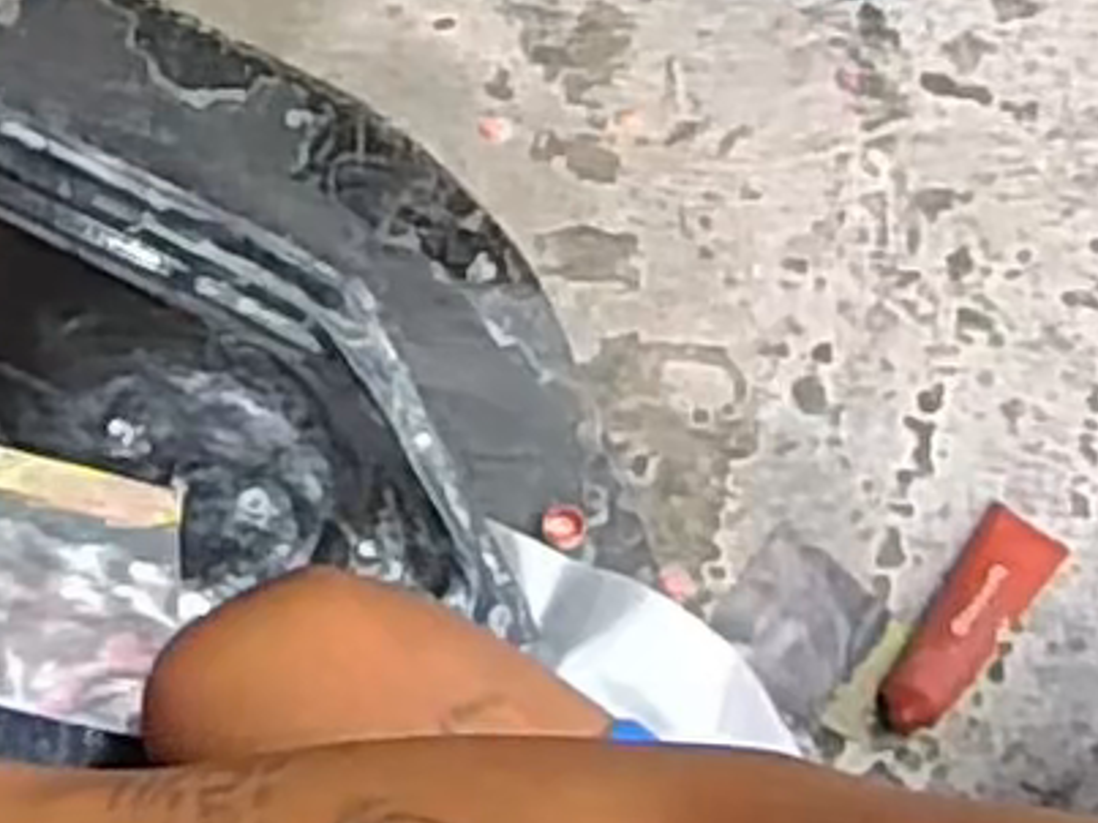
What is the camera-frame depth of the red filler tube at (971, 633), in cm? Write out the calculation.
Edge pixels: (1033, 524), (893, 733)
Actual size across the view ≈ 14.1 cm
Apparent size = √((1033 - 893)² + (733 - 524)²) = 252 px
Focal length ≈ 1780 px
Distance from the camera = focal length × actual size / apparent size = 1780 × 14.1 / 252 = 99.6 cm
